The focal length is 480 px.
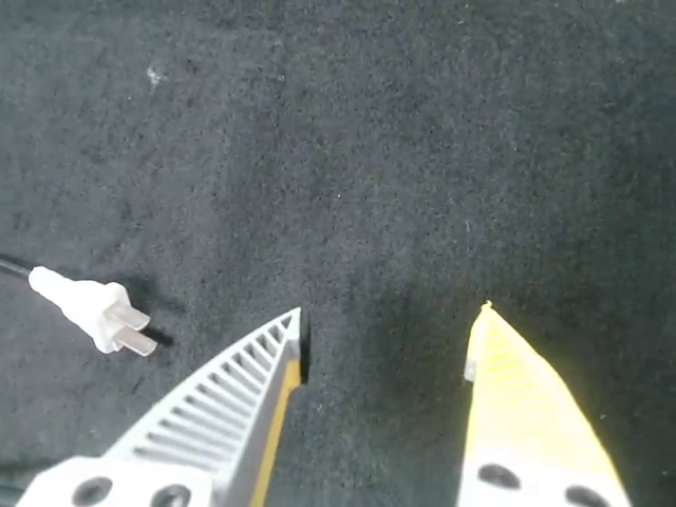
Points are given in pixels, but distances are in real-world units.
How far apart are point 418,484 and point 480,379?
7.3 cm

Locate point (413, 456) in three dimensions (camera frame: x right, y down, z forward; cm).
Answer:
(2.8, 6.8, 15.6)

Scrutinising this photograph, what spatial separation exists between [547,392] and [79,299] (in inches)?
5.58

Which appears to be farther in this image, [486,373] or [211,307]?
[211,307]

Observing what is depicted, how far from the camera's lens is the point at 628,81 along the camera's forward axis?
16.5 centimetres

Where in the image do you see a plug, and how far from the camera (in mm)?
[90, 315], 158 mm

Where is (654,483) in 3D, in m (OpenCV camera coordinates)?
(0.103, 0.074, 0.149)

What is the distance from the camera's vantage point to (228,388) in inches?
3.84

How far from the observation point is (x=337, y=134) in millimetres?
171

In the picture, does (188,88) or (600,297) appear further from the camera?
(188,88)

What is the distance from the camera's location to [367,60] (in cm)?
17.4

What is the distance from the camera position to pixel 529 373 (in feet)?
0.334

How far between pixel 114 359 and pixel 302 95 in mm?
115

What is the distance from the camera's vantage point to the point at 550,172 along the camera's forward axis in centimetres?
16.3

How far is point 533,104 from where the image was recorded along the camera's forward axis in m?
0.167

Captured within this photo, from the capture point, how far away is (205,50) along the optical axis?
0.590 feet

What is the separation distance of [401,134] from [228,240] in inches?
2.82

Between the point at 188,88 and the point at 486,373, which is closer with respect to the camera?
the point at 486,373
